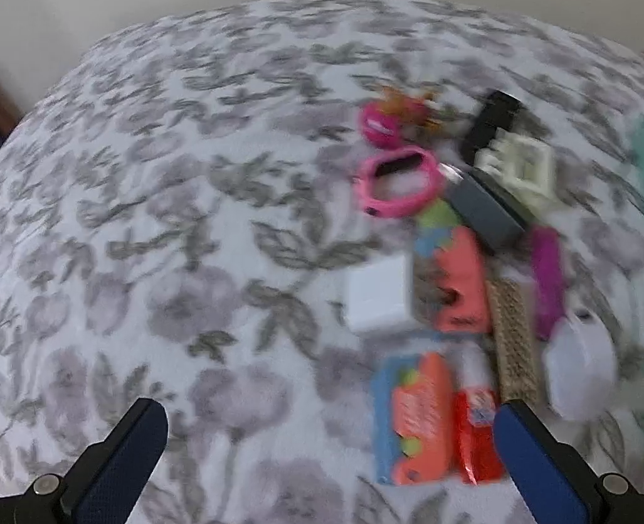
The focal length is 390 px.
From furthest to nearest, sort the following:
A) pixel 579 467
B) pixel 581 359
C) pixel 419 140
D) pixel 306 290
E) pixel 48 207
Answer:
pixel 48 207 → pixel 419 140 → pixel 306 290 → pixel 581 359 → pixel 579 467

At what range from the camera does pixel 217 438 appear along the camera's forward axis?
211mm

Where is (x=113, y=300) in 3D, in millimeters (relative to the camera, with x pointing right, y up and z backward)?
(-166, -28, -274)

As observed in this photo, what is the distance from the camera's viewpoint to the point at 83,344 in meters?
0.26

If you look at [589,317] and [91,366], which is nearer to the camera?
[589,317]

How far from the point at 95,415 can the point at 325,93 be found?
1.111 ft

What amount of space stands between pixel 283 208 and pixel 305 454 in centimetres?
17.2

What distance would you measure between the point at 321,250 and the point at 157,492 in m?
0.20

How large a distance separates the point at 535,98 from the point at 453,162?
0.13 m

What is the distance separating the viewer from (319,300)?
0.802 ft

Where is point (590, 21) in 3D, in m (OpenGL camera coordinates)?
(0.371, 0.350, -0.364)

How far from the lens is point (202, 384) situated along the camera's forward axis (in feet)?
0.75

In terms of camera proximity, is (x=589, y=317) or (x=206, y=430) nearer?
(x=589, y=317)

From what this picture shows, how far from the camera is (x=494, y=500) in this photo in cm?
16.7

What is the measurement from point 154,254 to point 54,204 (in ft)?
0.64

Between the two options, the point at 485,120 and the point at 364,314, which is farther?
the point at 485,120

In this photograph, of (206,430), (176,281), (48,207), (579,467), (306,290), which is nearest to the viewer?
(579,467)

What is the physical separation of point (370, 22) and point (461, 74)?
155 millimetres

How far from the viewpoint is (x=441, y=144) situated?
0.956 ft

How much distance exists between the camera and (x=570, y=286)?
0.22 m

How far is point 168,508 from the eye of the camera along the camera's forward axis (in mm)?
191

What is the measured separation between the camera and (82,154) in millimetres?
391

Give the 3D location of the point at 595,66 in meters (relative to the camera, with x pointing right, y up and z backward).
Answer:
(0.312, 0.235, -0.321)
